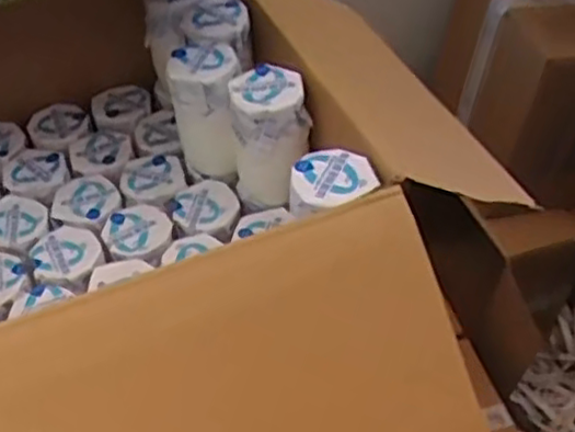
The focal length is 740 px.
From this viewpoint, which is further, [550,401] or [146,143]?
[550,401]

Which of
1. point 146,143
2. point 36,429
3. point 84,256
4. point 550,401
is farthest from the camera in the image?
point 550,401

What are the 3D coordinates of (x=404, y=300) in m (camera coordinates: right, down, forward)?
(0.069, 0.050, 0.436)

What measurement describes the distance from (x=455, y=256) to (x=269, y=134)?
0.803 m

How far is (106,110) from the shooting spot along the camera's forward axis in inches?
26.62

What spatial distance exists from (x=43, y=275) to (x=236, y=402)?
210 millimetres

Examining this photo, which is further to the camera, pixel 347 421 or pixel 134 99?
pixel 134 99

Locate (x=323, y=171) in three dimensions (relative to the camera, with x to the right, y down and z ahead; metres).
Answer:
(0.023, -0.027, 0.474)

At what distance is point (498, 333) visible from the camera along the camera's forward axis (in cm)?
143.7

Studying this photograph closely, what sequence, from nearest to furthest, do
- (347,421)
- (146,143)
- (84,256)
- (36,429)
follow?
(36,429), (347,421), (84,256), (146,143)

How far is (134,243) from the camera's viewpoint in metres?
0.566

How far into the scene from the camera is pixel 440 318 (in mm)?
442

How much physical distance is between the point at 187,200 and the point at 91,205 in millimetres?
76

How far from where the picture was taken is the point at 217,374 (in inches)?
16.13

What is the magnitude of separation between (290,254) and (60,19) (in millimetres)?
337

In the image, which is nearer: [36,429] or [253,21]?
[36,429]

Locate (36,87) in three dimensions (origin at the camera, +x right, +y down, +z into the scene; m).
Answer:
(-0.222, -0.112, 0.668)

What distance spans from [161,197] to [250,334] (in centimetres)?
21.9

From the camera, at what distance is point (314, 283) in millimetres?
429

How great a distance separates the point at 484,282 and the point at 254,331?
0.984m

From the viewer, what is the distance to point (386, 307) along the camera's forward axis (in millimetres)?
435

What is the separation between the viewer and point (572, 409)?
1443 millimetres

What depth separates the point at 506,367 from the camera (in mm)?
1504
